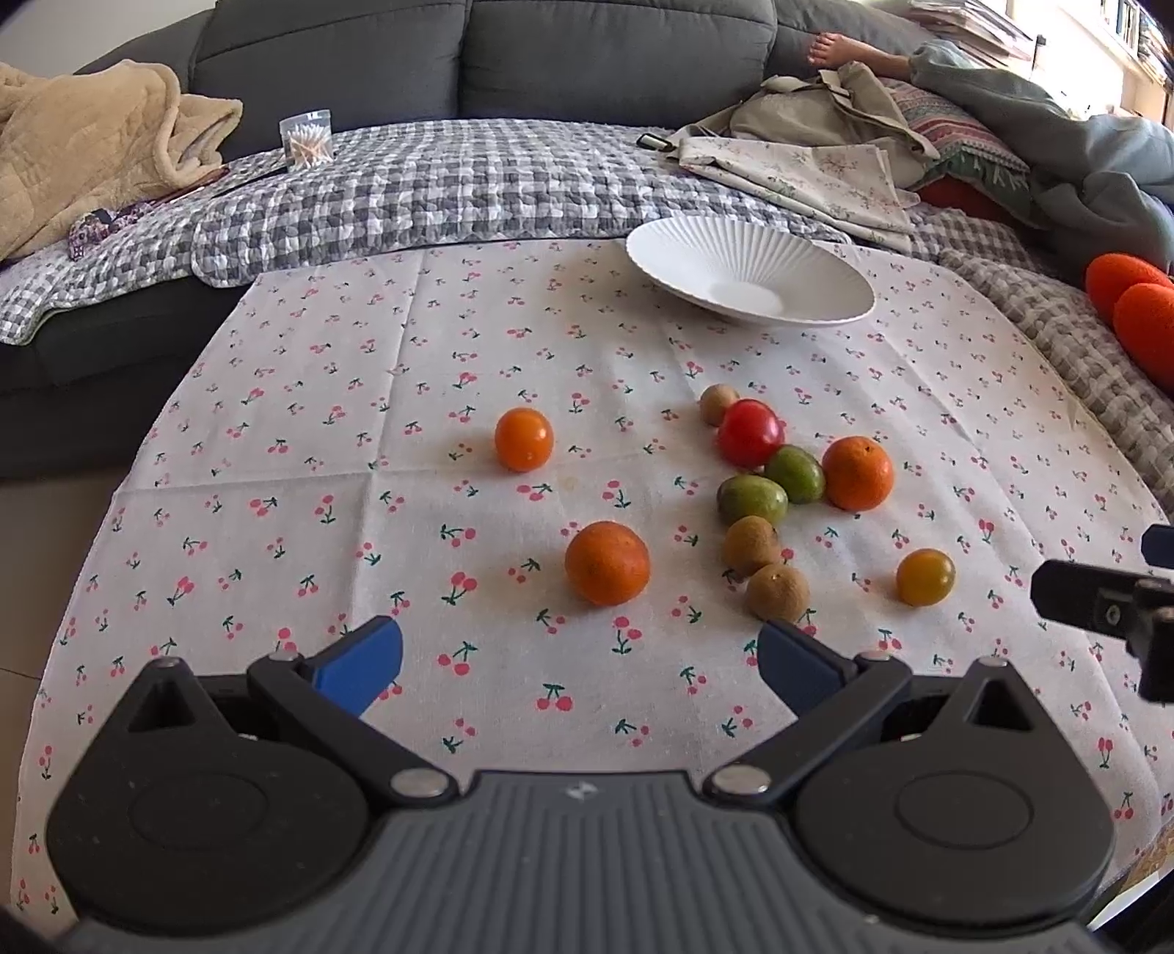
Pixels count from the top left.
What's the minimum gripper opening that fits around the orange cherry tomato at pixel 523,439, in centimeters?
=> 3.0 centimetres or so.
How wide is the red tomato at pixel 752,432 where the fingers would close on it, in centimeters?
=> I'd put it at 3.4 centimetres.
